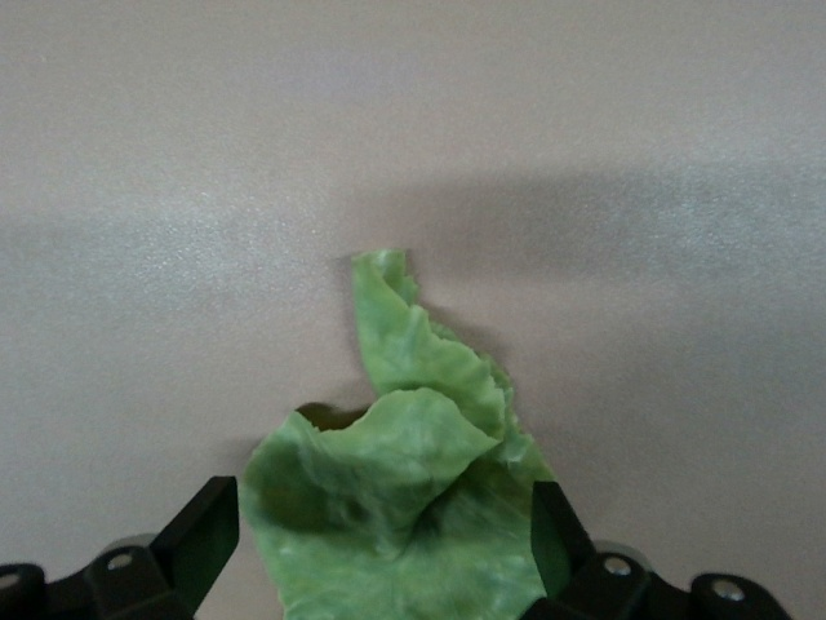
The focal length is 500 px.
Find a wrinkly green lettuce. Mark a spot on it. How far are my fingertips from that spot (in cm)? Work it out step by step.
Where the fingertips would meet: at (385, 504), depth ≈ 16.4 cm
Wrinkly green lettuce: at (394, 516), depth ≈ 15.3 cm
Forward = object depth - fingertip depth = 15.3 - 16.4 = -1.1 cm
Right of the fingertips ≈ 0.3 cm
Down from the fingertips ≈ -0.1 cm
Total distance = √(forward² + right² + down²) = √((-1.1)² + 0.3² + (-0.1)²) = 1.1 cm
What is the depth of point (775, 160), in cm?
14.8
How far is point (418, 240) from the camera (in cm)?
15.4
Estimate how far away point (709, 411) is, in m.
0.160
